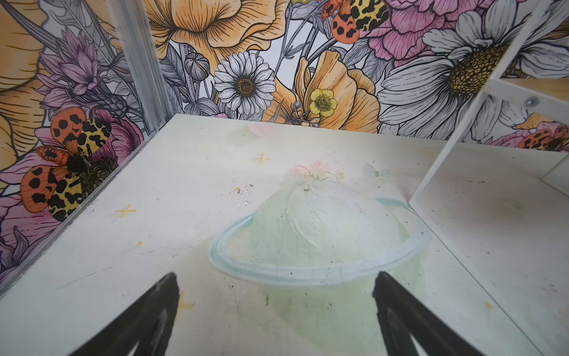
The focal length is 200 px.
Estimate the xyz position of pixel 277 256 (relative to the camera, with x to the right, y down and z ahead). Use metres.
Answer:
(0.000, 0.085, 0.215)

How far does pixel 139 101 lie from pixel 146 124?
46 millimetres

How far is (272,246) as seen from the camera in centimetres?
22.3

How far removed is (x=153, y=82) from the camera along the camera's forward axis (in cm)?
40.1

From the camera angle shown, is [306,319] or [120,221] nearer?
[306,319]

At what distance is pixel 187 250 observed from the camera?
21.3 centimetres

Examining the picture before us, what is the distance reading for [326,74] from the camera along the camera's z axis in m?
0.39

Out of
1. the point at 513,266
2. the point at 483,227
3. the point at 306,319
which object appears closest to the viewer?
the point at 306,319

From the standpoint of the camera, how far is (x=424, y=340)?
0.06 meters

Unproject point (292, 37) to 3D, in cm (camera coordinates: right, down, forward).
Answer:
(2.8, -22.6, 36.1)

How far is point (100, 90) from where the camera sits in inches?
12.38

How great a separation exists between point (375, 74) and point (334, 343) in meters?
0.41

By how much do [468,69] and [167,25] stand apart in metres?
0.56

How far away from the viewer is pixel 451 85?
389mm

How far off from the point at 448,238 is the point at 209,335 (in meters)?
0.28

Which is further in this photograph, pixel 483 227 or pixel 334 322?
pixel 483 227

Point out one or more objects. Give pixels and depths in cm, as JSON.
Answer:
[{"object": "white leg", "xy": [455, 132], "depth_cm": 21.7}]

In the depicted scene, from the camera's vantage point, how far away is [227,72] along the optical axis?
1.326ft
